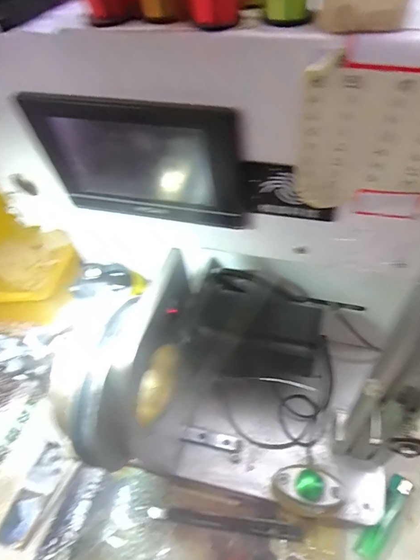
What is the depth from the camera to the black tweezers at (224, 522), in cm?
32.8
